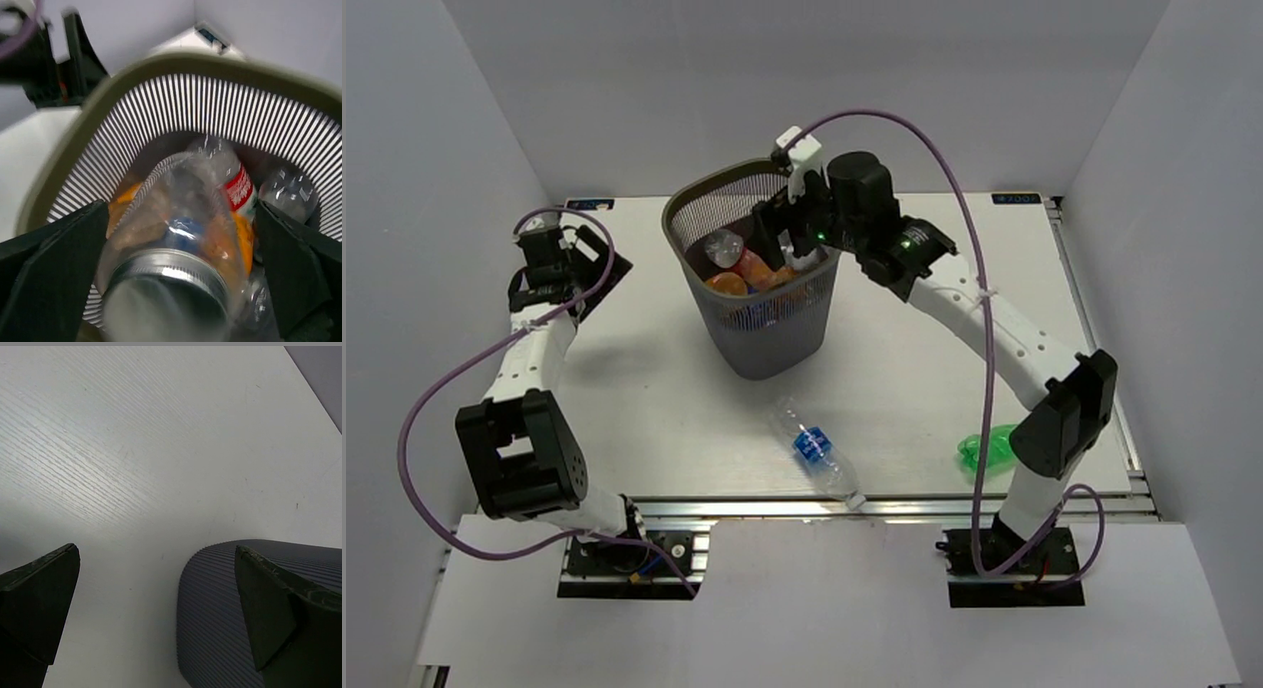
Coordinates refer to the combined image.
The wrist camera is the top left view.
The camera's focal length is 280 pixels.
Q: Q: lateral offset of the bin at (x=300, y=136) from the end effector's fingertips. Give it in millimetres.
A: 113 mm right.
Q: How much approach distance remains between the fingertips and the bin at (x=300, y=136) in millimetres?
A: 126 mm.
